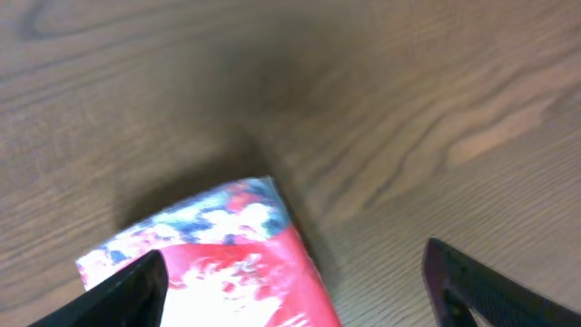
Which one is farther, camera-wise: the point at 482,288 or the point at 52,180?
point at 52,180

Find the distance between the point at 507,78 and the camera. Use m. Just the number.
0.255

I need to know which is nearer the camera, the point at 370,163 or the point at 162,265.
point at 162,265

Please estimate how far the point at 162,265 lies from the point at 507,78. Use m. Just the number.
0.302

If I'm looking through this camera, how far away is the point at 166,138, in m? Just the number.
0.240

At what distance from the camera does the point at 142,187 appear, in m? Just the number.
0.235

